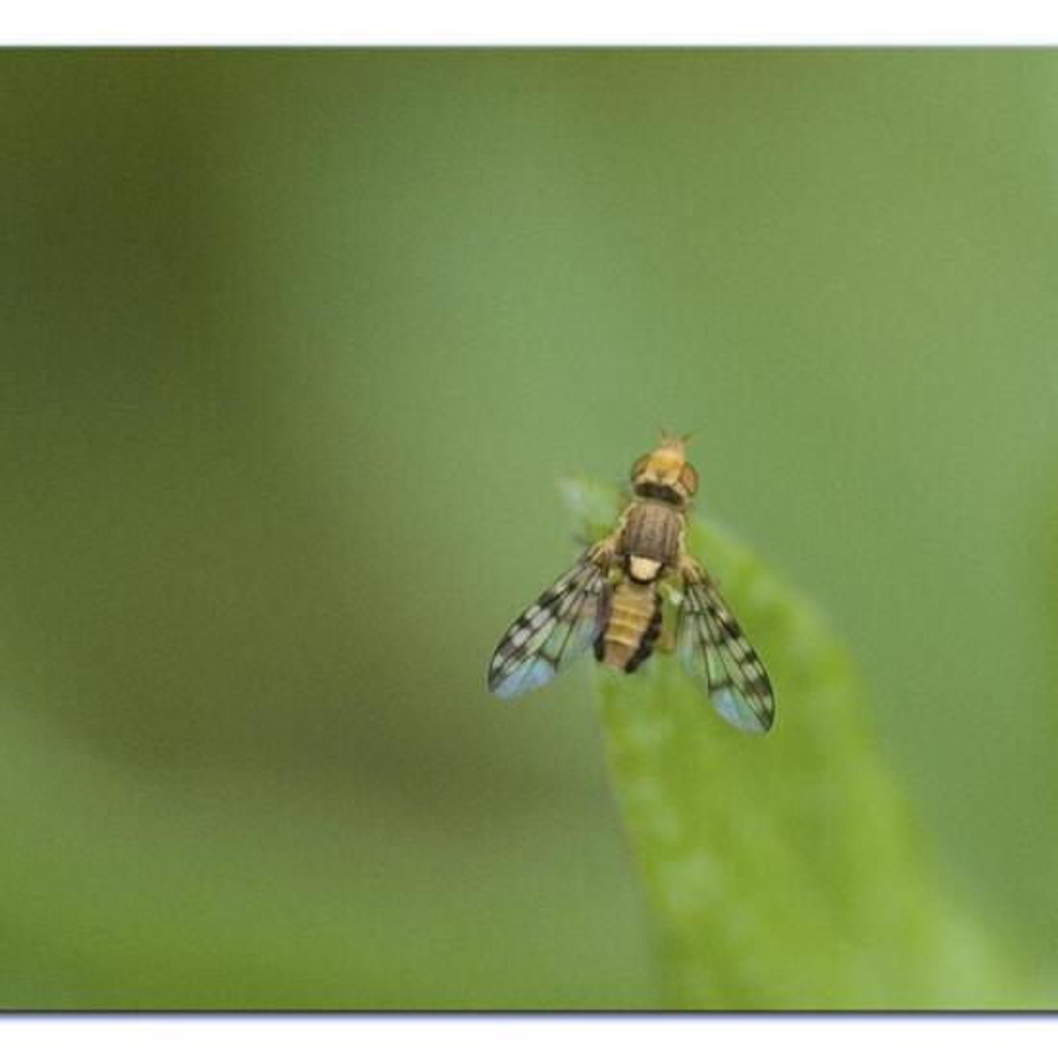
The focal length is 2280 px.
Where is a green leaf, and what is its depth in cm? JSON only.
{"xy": [780, 824], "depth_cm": 4.8}
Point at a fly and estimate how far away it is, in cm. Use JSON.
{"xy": [635, 604], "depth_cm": 4.8}
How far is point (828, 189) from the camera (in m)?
0.050
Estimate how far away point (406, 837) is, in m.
0.049
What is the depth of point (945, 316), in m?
0.049
